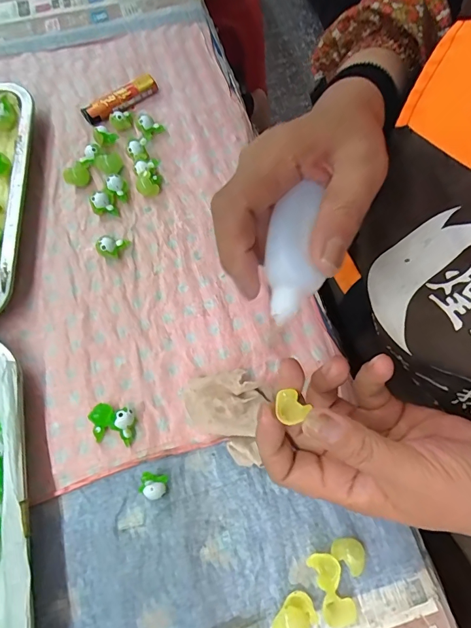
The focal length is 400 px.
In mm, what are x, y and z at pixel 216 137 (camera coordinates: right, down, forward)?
(-19, -174, 390)

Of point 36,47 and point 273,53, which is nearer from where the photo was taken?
point 36,47

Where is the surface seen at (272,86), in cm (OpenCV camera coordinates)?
(12.4, -76.0, 132.3)

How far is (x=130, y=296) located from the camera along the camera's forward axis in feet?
1.106

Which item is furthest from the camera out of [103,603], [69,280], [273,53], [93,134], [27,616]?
[273,53]

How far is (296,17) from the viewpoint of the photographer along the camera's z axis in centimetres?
147.8

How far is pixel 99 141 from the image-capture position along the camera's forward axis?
380 mm

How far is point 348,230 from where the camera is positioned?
0.210 metres

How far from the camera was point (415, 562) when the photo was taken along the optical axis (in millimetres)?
261

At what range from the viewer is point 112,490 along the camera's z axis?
11.04 inches

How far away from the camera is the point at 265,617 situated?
250mm

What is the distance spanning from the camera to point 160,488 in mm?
269

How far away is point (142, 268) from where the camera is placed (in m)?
0.345

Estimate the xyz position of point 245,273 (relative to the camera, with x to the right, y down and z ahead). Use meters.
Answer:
(0.005, -0.021, 0.211)

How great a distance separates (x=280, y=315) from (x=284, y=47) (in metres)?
1.523

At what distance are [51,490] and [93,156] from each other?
291 millimetres

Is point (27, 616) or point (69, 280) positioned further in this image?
point (69, 280)

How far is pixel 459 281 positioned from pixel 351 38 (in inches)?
8.18

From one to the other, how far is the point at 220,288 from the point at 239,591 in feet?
0.715

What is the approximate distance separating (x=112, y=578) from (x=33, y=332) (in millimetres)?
190

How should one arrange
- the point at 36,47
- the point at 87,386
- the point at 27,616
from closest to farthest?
the point at 27,616
the point at 87,386
the point at 36,47

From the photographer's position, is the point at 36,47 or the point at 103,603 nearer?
the point at 103,603
